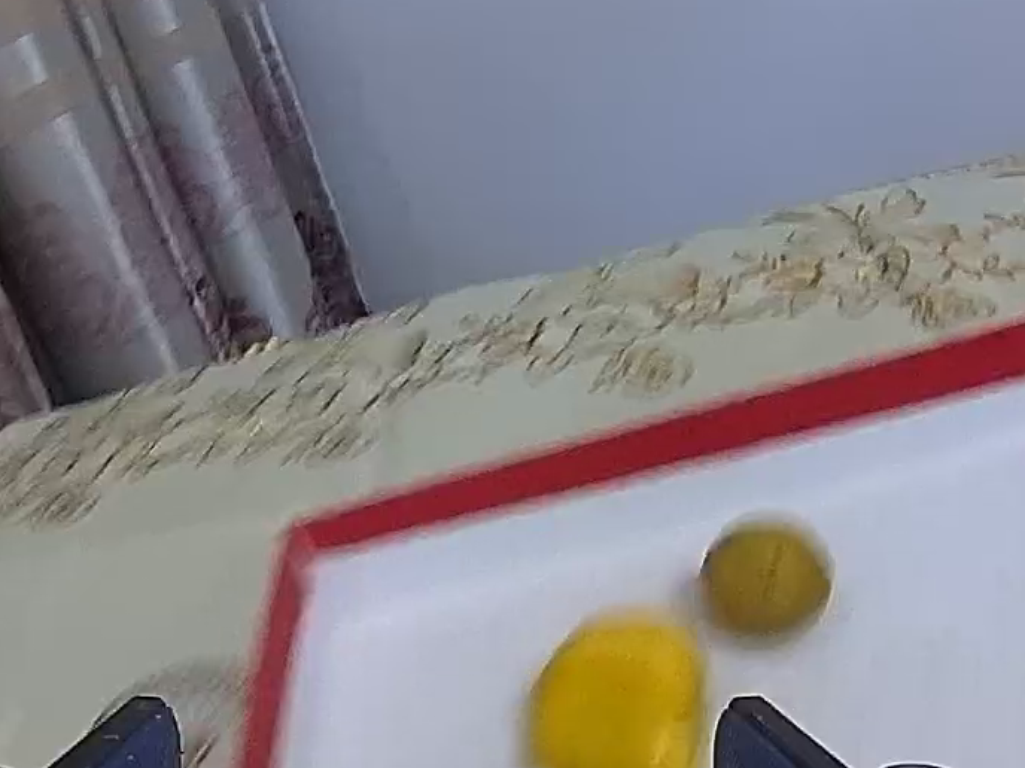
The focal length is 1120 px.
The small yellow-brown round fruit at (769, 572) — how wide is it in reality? ~3.1cm
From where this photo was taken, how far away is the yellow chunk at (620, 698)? ~23.3cm
